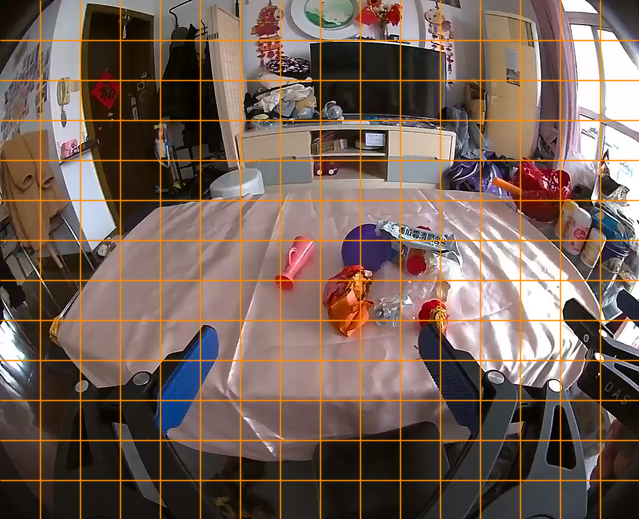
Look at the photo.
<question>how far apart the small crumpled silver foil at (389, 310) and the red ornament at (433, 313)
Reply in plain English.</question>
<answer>It's about 2in.</answer>
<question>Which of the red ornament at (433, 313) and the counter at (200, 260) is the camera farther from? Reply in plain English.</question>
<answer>I'd go with the counter.</answer>
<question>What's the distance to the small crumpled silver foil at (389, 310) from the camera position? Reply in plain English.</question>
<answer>It's 10in away.</answer>
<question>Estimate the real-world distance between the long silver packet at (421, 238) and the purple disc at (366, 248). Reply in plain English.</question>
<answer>3in or so.</answer>
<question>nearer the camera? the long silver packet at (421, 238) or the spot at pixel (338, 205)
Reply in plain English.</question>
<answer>The long silver packet at (421, 238) is closer.</answer>
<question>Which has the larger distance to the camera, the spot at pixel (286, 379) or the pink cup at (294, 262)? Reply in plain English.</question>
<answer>The pink cup at (294, 262) is the farther one.</answer>
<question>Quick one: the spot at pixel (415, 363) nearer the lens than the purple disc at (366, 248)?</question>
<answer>Yes</answer>
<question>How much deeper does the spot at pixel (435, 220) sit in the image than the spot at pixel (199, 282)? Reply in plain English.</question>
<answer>5in, approximately.</answer>
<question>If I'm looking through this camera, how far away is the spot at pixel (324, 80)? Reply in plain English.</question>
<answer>I'd estimate 59in.</answer>
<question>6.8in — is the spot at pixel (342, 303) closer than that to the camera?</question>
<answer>No</answer>
